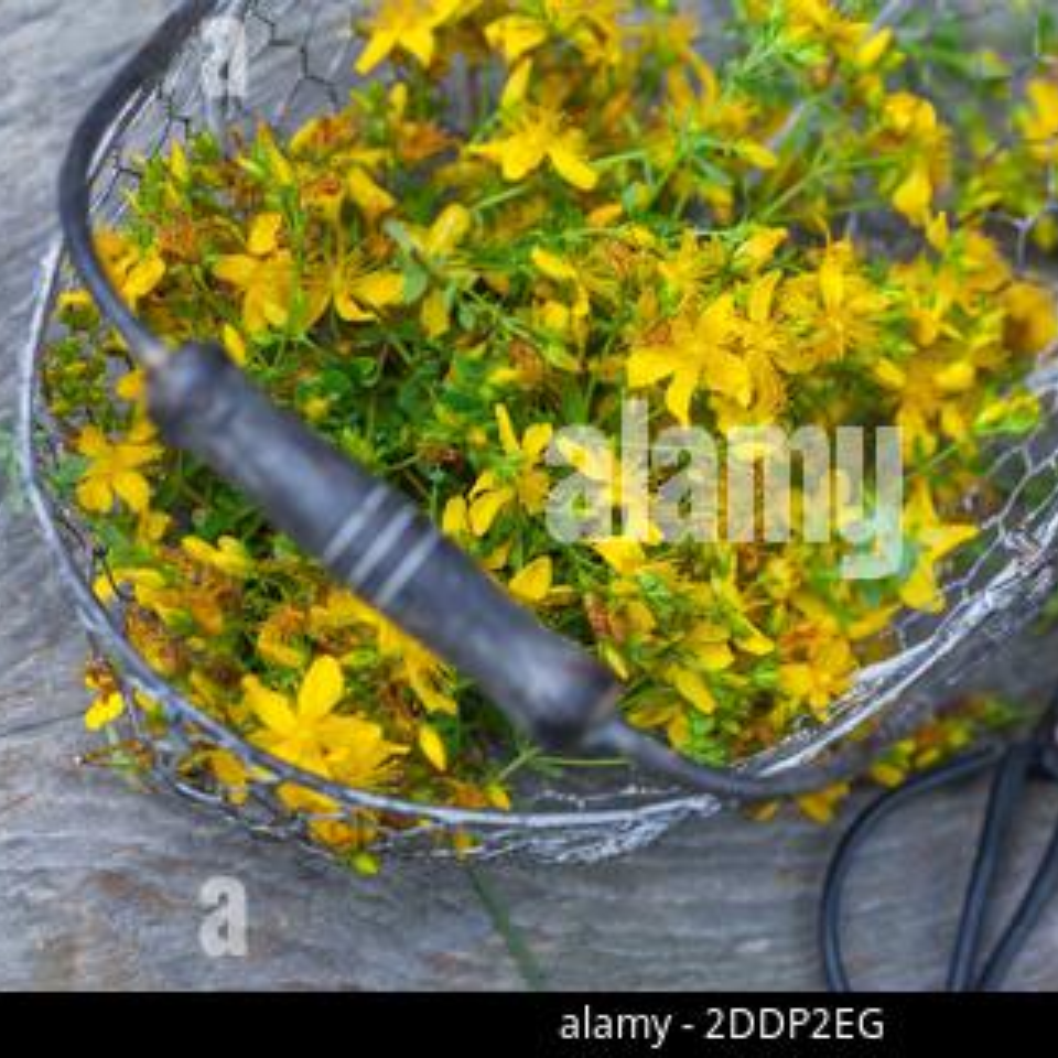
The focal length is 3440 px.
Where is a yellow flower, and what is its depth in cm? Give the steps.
Position in the image: (319, 729)
Opposite edges: (246, 679), (385, 772)
Span in the image = sqrt((385 - 246)^2 + (772 - 679)^2) = 167 px
Physical span ≈ 3.6 cm
Depth = focal length * physical span / span in the image = 3440 * 3.6 / 167 = 74.2 cm
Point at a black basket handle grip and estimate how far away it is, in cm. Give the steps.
Position in the image: (381, 547)
Opposite edges: (163, 368), (600, 725)
Span in the image = sqrt((600 - 163)^2 + (725 - 368)^2) = 564 px
Physical span ≈ 11.1 cm
Depth = focal length * physical span / span in the image = 3440 * 11.1 / 564 = 67.7 cm
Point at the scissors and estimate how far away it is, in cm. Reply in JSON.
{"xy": [1000, 818], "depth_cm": 84.2}
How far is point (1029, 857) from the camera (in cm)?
85.8
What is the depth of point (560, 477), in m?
0.76
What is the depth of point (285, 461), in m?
0.68
